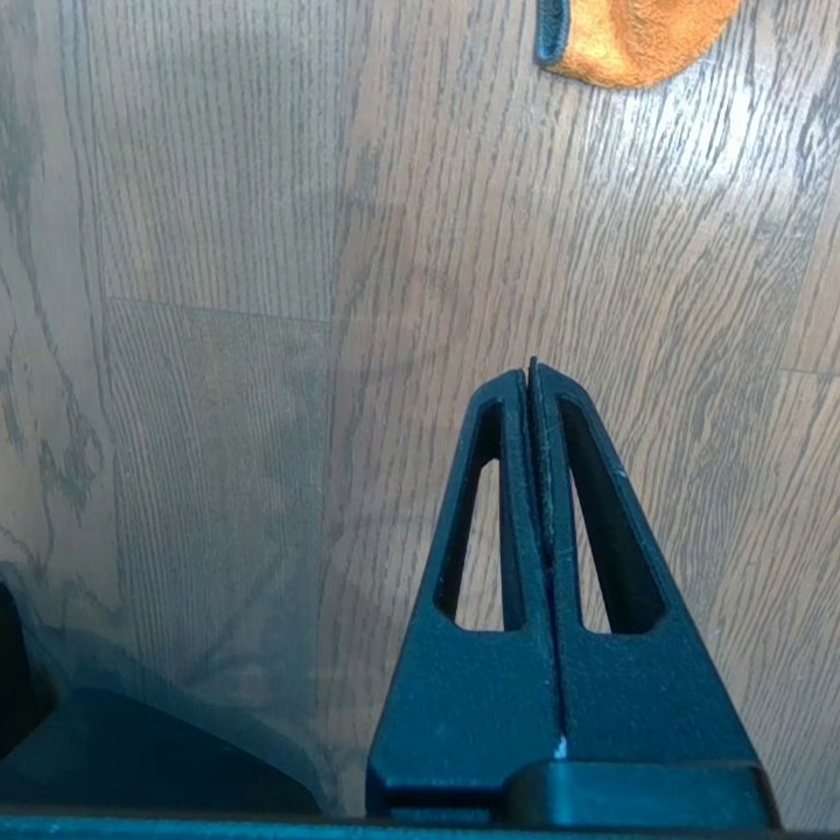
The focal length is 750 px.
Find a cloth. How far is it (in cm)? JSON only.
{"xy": [611, 42], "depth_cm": 35.1}
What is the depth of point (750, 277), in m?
0.41
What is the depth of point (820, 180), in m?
0.39
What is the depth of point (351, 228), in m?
0.40
